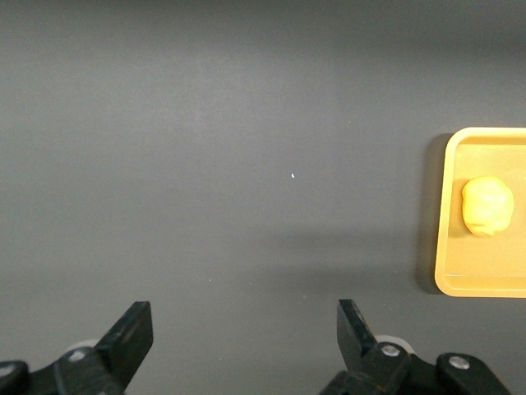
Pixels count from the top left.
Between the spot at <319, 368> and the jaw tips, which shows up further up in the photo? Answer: the jaw tips
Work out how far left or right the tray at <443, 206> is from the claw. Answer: right: 285 mm
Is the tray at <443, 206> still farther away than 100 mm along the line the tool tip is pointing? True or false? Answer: true
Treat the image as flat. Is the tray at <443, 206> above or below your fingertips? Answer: above
